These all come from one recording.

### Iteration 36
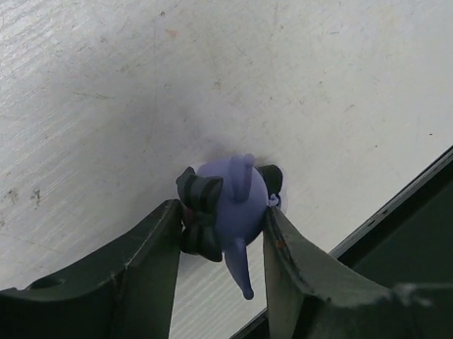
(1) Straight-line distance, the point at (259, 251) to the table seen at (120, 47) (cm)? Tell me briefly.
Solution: Approximately 10.9 centimeters.
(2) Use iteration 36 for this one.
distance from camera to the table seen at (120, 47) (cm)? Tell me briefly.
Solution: Roughly 14.1 centimeters.

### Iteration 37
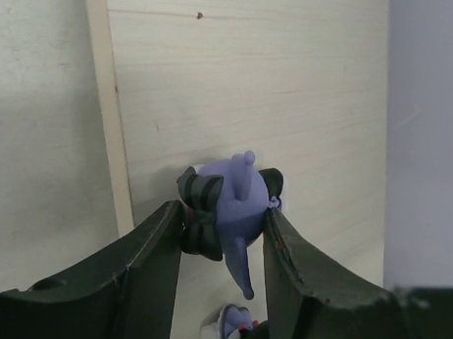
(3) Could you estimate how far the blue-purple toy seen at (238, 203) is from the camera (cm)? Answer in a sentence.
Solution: It's about 13.2 centimeters away.

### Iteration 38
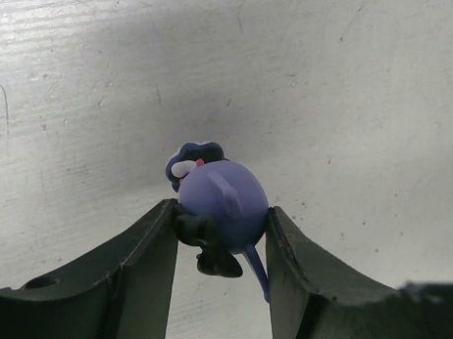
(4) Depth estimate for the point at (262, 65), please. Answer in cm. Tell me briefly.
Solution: Close to 19.9 centimeters.
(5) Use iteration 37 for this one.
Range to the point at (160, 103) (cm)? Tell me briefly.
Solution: 15.1 centimeters.
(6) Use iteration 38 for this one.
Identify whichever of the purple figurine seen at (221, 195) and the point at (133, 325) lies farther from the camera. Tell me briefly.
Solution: The purple figurine seen at (221, 195), I'd say.
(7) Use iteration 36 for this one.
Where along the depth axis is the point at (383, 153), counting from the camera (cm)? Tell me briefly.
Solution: Maybe 19.7 centimeters.
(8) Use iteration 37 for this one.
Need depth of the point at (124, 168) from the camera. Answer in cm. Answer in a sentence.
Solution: The camera is 14.5 centimeters from the point at (124, 168).
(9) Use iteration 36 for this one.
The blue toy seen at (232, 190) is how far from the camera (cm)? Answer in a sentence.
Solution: I'd say 13.4 centimeters.
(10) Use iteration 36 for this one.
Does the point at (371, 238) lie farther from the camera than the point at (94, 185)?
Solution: yes
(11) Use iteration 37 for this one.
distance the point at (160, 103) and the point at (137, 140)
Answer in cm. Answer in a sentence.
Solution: My estimate is 1.8 centimeters.
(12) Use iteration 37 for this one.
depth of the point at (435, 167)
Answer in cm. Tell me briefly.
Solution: 42.0 centimeters, roughly.
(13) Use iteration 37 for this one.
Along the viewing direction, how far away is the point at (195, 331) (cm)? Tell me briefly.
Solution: Looks like 17.7 centimeters.
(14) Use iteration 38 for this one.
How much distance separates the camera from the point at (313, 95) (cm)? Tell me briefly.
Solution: Looks like 21.2 centimeters.
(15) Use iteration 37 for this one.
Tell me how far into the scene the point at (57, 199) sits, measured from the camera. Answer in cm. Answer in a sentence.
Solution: I'd say 19.3 centimeters.
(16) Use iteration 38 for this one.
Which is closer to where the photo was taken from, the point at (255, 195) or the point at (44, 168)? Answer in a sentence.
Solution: The point at (255, 195) is in front.
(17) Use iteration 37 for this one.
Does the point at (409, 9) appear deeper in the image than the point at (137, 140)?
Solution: yes
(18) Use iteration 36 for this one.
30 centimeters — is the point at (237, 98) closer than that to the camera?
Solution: yes
